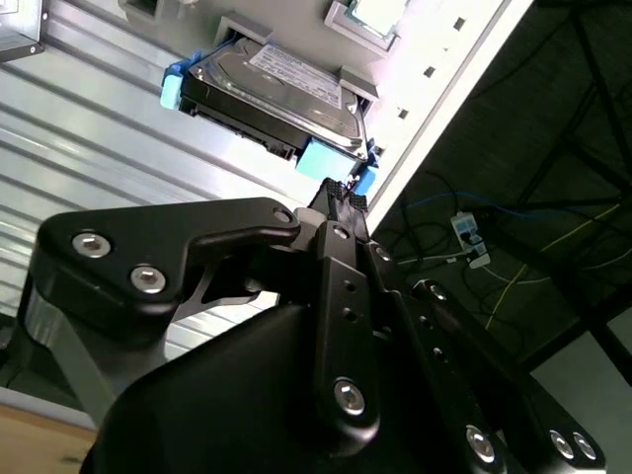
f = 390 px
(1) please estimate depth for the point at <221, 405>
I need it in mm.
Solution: Roughly 61 mm.
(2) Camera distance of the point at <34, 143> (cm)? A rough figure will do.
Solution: Roughly 37 cm.
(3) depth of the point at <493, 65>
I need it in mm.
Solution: Roughly 1047 mm.
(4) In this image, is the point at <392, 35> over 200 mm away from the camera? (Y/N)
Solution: Y.
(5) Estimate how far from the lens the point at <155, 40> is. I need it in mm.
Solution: Roughly 318 mm.
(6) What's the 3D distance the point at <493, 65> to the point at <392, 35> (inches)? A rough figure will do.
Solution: Roughly 36 in.
